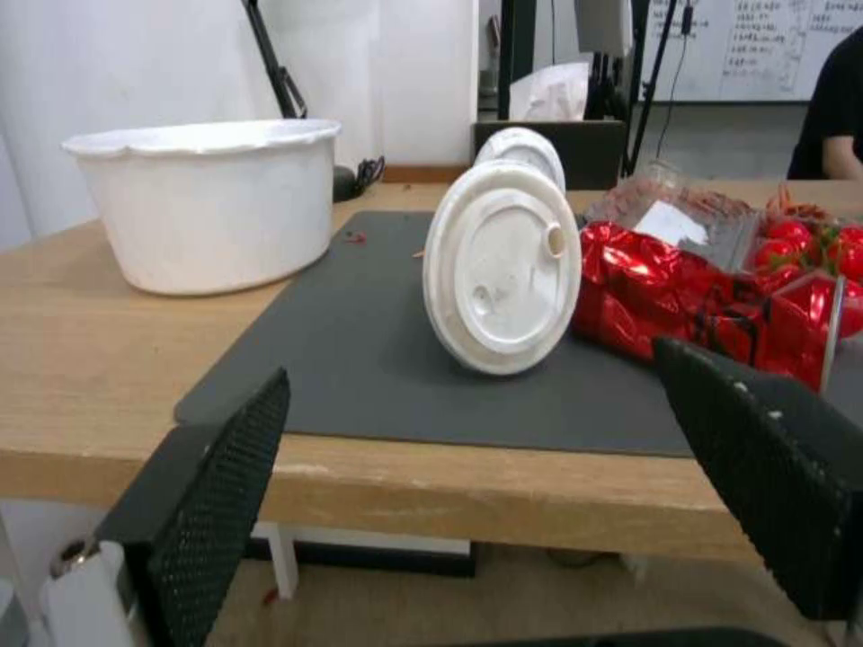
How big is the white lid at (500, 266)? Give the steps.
Physical span ≈ 8.6 cm
Edge pixels: (425, 256), (579, 278)
Span in the image = √((579 - 425)² + (278 - 256)²) = 156 px
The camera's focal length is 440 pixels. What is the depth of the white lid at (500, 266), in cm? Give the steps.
Depth = focal length · physical span / span in the image = 440 · 8.6 / 156 = 24.3 cm
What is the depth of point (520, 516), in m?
0.18
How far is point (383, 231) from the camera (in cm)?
51.2
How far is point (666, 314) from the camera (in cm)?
24.3
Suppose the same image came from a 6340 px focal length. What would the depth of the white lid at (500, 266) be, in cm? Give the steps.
Depth = focal length · physical span / span in the image = 6340 · 8.6 / 156 = 349.5 cm
